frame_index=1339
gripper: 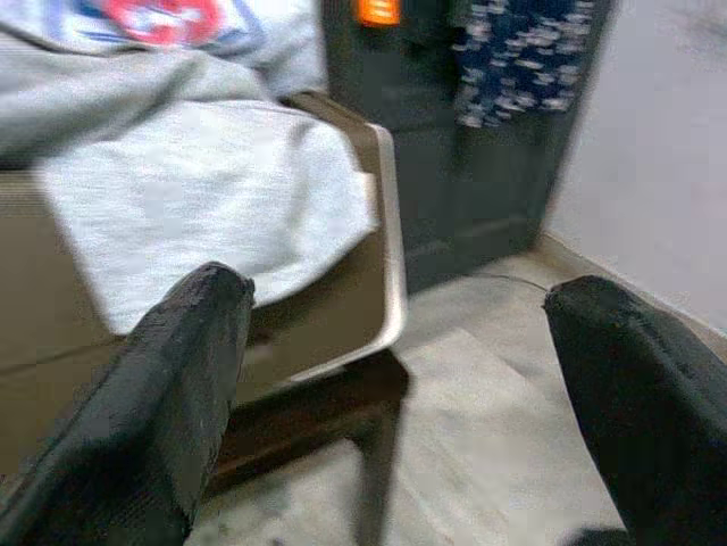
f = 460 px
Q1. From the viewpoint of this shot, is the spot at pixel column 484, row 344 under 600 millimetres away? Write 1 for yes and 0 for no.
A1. 0

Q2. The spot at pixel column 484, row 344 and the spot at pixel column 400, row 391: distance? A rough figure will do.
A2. About 666 millimetres.

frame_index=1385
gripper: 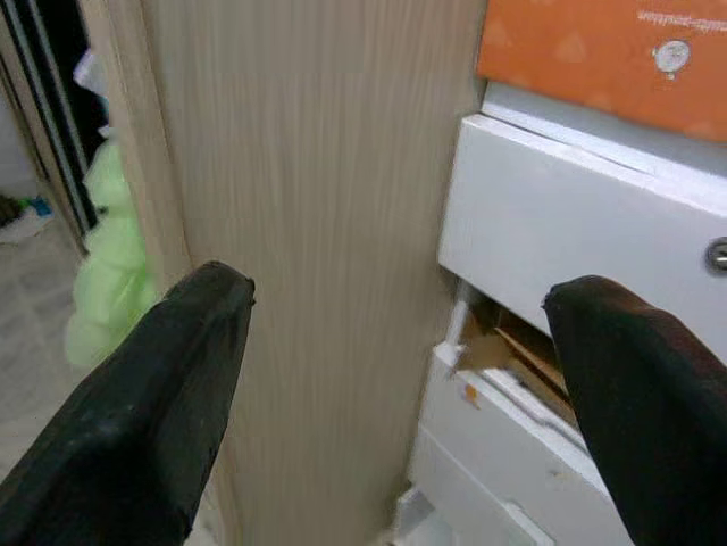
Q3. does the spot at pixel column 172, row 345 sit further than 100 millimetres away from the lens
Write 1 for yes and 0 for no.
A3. 0

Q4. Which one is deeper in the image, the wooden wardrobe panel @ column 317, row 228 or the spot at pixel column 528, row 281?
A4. The spot at pixel column 528, row 281.

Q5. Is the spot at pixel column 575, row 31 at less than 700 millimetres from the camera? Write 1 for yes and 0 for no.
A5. 1

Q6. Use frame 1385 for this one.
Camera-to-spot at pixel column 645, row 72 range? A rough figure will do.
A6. About 282 millimetres.

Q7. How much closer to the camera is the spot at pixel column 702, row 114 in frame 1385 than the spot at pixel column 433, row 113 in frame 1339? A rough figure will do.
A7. 693 millimetres.

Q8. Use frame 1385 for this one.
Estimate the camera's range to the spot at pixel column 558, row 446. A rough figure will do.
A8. About 457 millimetres.

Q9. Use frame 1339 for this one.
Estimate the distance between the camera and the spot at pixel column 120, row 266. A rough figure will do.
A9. About 274 millimetres.

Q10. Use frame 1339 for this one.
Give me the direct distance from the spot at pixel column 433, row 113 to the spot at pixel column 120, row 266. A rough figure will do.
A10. About 812 millimetres.

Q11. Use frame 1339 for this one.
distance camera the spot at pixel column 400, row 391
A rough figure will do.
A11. About 518 millimetres.

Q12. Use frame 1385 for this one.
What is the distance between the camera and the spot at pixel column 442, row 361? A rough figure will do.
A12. About 535 millimetres.

